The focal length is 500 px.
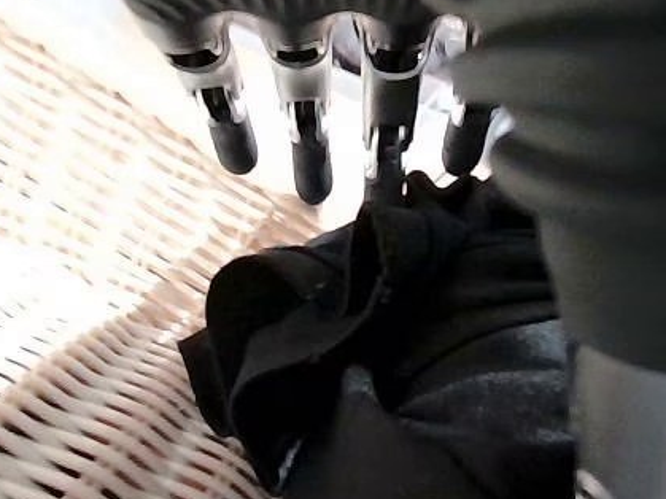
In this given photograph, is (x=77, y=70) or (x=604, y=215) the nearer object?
(x=604, y=215)

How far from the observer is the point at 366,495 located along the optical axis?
0.078m

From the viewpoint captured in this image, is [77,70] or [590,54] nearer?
[590,54]

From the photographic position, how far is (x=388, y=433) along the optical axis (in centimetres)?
8.6

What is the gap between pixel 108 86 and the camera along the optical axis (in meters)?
0.188

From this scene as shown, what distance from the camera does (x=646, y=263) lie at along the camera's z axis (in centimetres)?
5.5

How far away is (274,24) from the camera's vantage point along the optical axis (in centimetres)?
9.5

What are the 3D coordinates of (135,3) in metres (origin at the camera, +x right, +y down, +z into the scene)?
(-0.036, -0.044, 0.095)

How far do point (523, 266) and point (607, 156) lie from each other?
6.3 centimetres

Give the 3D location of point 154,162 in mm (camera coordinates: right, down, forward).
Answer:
(-71, -34, 201)

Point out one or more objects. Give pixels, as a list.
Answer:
- dark folds [436,421]

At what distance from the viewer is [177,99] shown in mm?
199

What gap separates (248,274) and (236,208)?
0.082m

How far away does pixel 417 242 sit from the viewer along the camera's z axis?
0.377ft

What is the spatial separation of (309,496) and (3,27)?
0.175 meters

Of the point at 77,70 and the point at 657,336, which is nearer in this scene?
the point at 657,336

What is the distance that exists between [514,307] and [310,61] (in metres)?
0.080

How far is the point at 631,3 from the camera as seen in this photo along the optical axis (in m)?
0.048
